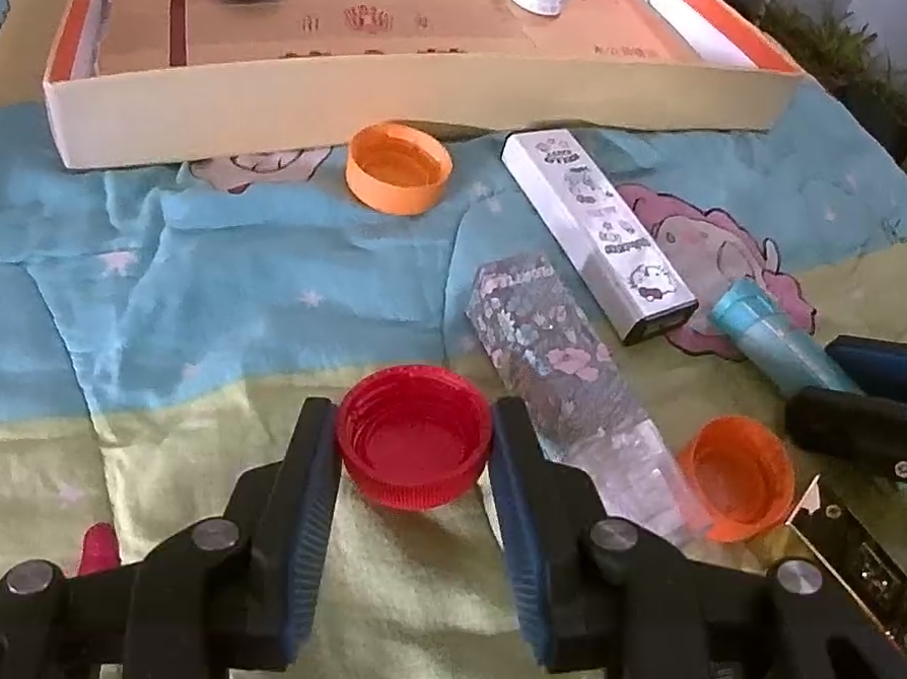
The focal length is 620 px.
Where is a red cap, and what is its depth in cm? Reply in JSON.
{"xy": [415, 427], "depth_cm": 12.1}
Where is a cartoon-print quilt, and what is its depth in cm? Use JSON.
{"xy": [20, 350], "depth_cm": 12.7}
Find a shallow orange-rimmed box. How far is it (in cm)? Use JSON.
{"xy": [184, 106], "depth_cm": 16.4}
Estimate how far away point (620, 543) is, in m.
0.073
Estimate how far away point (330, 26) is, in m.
0.237
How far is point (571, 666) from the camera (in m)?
0.061
